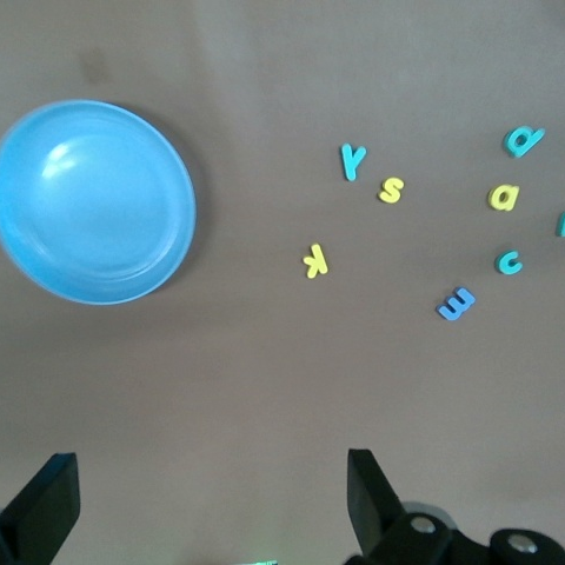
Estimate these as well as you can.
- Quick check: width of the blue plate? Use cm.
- 19.8 cm
